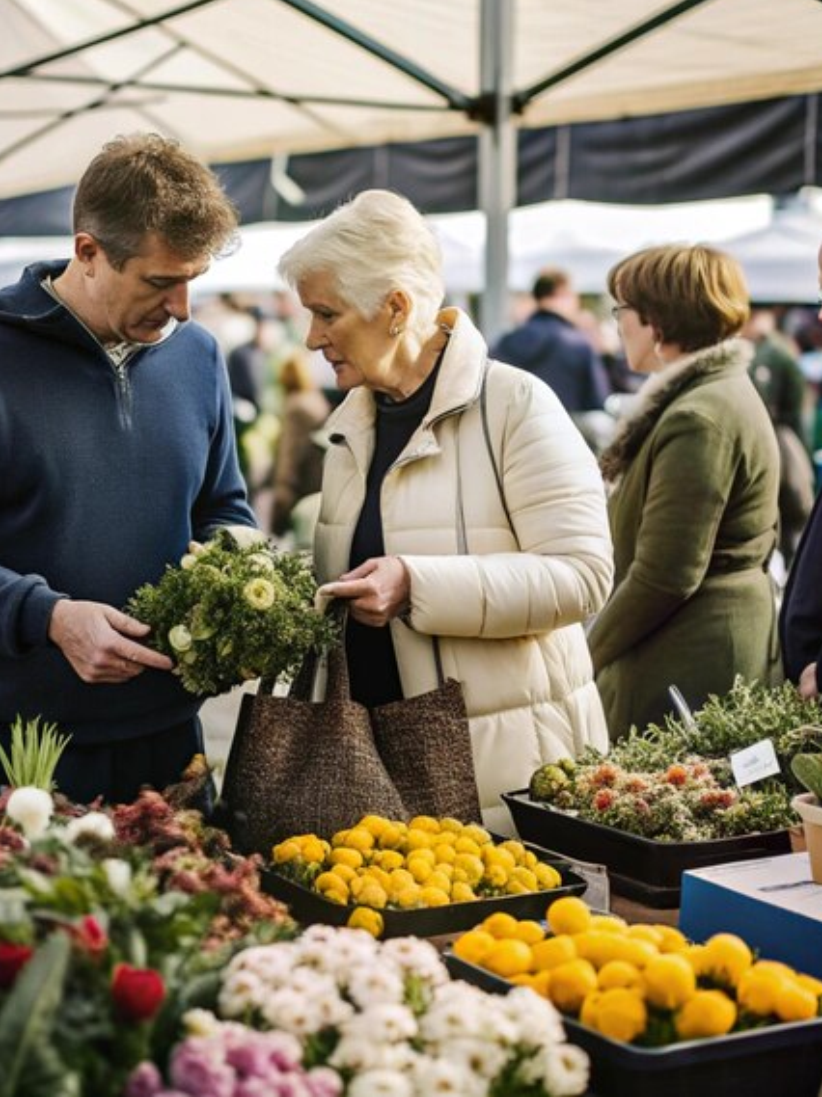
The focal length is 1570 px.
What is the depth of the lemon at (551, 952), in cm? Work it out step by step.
Opposite edges: (532, 963), (574, 945)
Physical span ≈ 5.1 cm
Span in pixels = √((574 - 532)² + (963 - 945)²) = 46 px
Depth = focal length × physical span / span in pixels = 1570 × 5.1 / 46 = 174.1 cm
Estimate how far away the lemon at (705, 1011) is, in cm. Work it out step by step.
Opposite edges: (675, 1015), (737, 1015)
Physical span ≈ 6.3 cm
Span in pixels = 737 - 675 = 62 px
Depth = focal length × physical span / span in pixels = 1570 × 6.3 / 62 = 159.5 cm
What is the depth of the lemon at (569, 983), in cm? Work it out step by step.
Opposite edges: (575, 959), (575, 1014)
Physical span ≈ 5.9 cm
Span in pixels = 1014 - 959 = 55 px
Depth = focal length × physical span / span in pixels = 1570 × 5.9 / 55 = 168.4 cm
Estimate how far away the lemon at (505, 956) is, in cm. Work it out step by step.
Opposite edges: (484, 958), (532, 958)
Physical span ≈ 5.4 cm
Span in pixels = 532 - 484 = 48 px
Depth = focal length × physical span / span in pixels = 1570 × 5.4 / 48 = 176.6 cm
